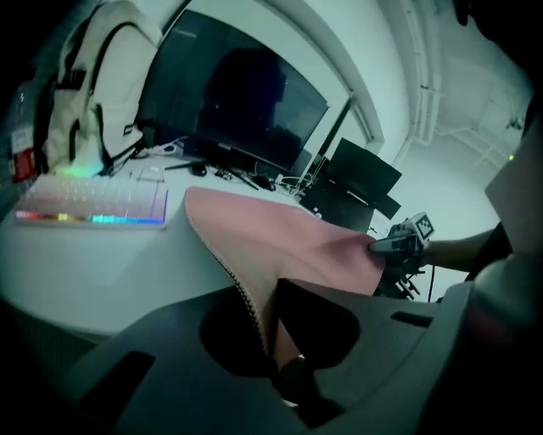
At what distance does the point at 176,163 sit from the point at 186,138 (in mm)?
105

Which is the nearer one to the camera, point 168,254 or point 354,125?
point 168,254

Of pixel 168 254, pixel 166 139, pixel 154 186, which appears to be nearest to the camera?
pixel 168 254

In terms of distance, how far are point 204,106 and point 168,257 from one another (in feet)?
1.339

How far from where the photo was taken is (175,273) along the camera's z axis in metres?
0.130

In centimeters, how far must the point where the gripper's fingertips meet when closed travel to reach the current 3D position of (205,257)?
12.1

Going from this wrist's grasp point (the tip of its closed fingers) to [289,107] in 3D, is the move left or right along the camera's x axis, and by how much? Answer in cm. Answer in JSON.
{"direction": "right", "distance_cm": 5.6}

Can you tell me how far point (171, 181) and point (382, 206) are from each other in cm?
187.0

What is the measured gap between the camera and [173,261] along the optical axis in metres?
0.140

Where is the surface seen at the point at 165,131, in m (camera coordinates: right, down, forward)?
(-0.351, -0.281, 0.305)

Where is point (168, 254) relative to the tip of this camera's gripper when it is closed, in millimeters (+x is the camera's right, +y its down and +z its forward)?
(-149, -1, 33)

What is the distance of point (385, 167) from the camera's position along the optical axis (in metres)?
0.487

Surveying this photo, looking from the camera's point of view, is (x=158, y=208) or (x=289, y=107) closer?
(x=158, y=208)

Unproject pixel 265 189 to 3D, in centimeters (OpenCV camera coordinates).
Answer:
(-2.7, -11.6, 55.7)

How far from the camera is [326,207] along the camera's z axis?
603mm

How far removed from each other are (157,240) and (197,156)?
44.8 cm

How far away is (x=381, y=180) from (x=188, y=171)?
0.847 meters

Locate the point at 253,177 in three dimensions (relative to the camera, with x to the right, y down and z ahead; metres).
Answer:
(-0.090, -0.187, 0.597)

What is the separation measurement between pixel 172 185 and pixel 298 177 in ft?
2.308

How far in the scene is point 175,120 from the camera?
0.270m

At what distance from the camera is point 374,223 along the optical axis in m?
1.253

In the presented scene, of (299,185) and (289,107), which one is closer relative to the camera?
(289,107)

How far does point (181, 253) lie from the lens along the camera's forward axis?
0.508ft

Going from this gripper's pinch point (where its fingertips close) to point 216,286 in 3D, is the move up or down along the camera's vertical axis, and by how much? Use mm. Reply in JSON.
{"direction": "down", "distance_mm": 37}

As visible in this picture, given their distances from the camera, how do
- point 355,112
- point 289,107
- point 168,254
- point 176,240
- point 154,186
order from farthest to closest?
point 355,112
point 289,107
point 154,186
point 176,240
point 168,254

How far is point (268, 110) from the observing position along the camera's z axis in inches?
14.42

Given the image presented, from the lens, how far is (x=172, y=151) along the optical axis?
335 millimetres
